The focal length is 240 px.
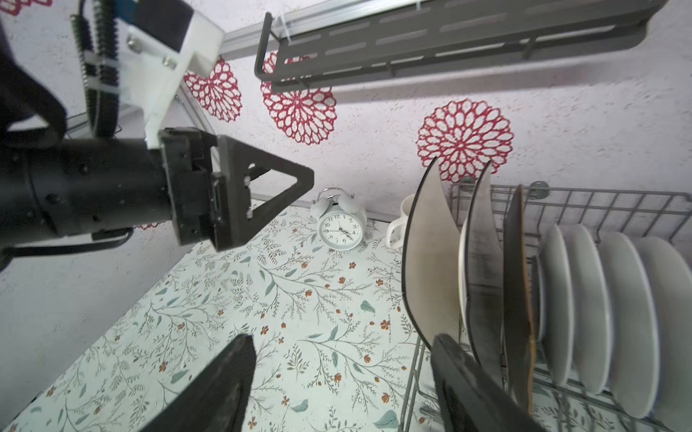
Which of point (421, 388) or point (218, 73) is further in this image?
point (218, 73)

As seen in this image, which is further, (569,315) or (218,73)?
(218,73)

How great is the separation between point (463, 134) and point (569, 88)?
0.491ft

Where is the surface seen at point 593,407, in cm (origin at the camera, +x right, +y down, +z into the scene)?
(30.6, 22.3, 29.6)

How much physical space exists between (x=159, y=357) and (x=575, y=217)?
2.769 ft

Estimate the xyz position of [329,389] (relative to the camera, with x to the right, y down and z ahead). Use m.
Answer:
(-0.021, 0.258, 0.377)

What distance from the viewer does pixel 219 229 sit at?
15.7cm

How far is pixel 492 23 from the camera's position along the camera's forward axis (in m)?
0.272

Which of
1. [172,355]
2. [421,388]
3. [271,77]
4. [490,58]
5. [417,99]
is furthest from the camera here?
[172,355]

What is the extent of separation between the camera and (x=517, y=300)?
0.718 ft

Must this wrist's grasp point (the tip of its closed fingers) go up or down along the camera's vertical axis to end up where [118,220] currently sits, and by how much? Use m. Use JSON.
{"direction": "up", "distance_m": 0.046}

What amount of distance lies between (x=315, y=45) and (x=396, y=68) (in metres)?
0.159

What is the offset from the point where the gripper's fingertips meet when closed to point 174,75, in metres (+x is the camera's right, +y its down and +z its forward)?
(-0.105, -0.129, 0.054)

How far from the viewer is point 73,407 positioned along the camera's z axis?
0.457m

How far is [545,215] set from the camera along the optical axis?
46.9 centimetres

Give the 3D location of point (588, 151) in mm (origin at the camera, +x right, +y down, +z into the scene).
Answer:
(392, -90, 388)

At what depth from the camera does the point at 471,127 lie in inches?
17.42

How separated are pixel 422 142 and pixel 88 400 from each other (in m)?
0.800

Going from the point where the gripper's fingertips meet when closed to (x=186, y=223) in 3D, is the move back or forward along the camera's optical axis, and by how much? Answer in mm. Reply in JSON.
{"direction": "forward", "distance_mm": 61}

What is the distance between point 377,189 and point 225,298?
0.440 meters

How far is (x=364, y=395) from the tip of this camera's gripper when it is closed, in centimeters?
33.6

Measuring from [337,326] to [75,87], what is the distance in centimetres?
74.3

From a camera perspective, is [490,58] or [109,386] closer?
[490,58]

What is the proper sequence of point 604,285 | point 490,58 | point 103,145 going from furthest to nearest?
point 490,58 → point 604,285 → point 103,145

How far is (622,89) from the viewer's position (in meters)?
0.327

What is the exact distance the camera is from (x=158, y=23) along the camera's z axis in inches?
5.42

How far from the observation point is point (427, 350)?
0.383 m
